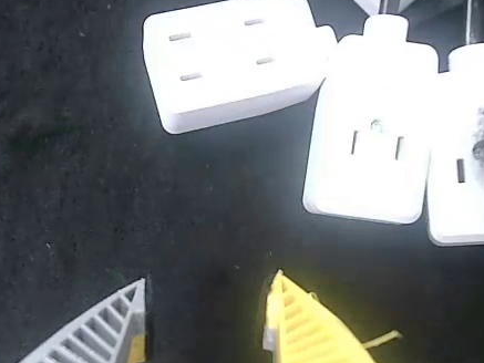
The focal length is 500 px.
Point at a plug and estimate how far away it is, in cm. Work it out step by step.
Pixel: (232, 60)
Edge pixels: (150, 77), (336, 40)
Span in pixels = sqrt((336 - 150)^2 + (77 - 40)^2) = 190 px
True span: about 5.2 cm
Depth = focal length * true span / span in pixels = 500 * 5.2 / 190 = 13.7 cm
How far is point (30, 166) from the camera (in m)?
0.153
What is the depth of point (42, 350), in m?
0.105
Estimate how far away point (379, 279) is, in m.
0.150
